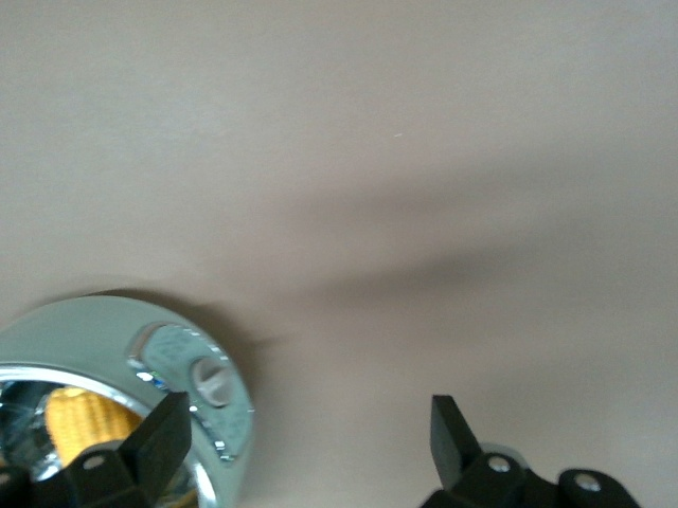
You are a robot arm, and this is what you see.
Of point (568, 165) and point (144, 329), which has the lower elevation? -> point (568, 165)
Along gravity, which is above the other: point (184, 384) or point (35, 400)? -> point (184, 384)
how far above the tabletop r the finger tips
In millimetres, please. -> 219 millimetres
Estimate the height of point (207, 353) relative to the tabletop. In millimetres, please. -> 57 millimetres
